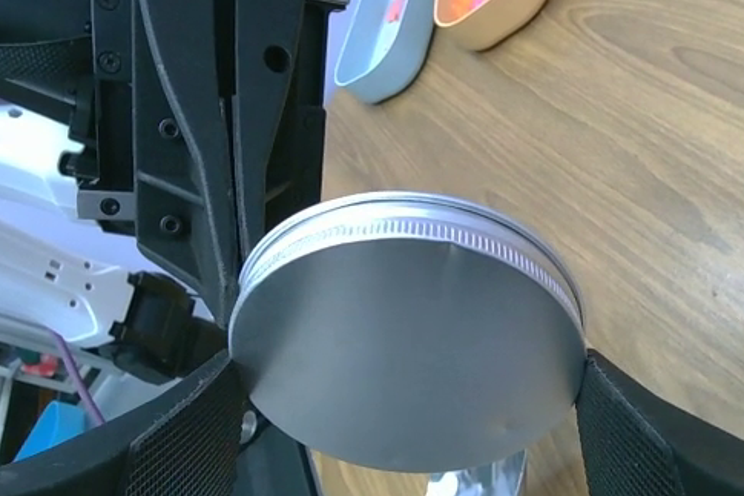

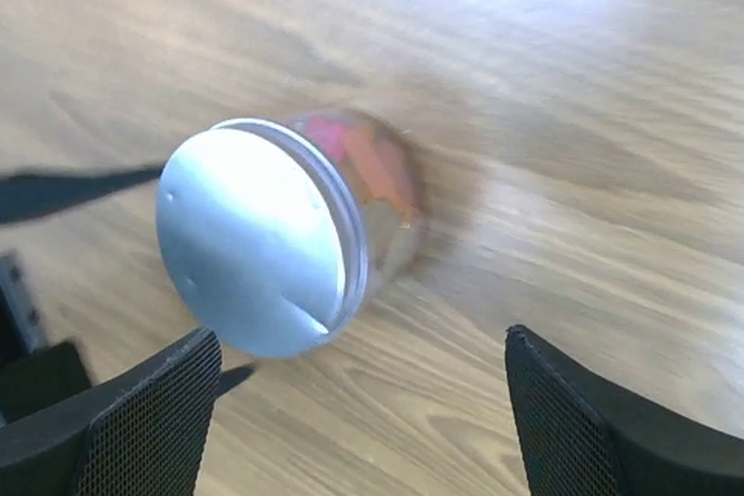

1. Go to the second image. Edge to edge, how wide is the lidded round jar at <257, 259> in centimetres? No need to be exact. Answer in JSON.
{"estimate_cm": 10}
